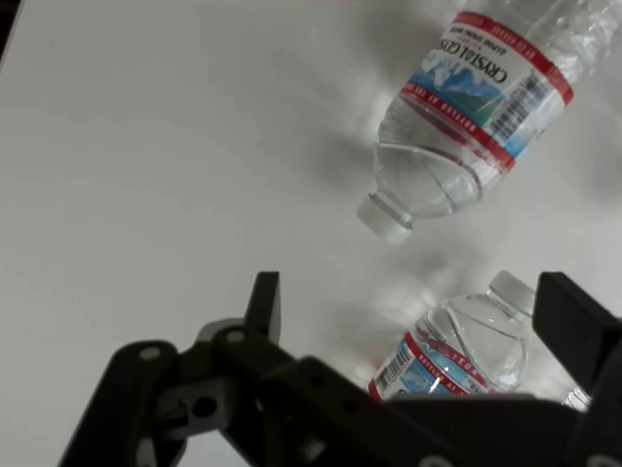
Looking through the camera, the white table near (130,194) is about 25.3 cm away.
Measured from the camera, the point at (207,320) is 27.9 cm away.
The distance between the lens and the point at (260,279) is 15.0 cm.
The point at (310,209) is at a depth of 26.2 cm.
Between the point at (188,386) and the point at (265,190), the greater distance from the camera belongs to the point at (265,190).
